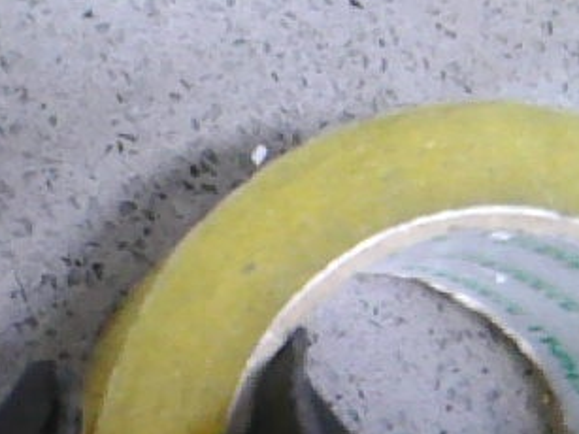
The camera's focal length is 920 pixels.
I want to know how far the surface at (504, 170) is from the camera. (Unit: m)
0.132
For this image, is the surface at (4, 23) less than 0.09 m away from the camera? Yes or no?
No
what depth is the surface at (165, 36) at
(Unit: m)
0.172
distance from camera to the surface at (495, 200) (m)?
0.131
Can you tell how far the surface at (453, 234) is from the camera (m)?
0.136
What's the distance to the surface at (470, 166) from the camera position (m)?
0.131
